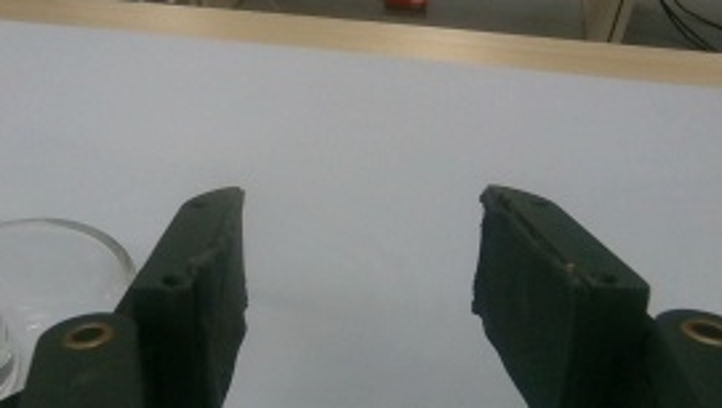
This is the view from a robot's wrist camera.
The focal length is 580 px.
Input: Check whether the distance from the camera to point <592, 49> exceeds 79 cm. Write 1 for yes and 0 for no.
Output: 0
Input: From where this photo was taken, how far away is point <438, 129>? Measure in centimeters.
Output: 33.5 cm or so.
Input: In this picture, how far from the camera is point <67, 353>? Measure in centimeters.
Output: The depth is 6.3 cm.
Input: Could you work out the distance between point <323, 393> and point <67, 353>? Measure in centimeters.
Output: roughly 16.3 cm
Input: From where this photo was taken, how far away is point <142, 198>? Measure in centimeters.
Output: Maybe 29.1 cm.
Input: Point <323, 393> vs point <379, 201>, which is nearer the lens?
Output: Should be point <323, 393>.
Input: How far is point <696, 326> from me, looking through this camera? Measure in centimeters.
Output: 7.0 cm.
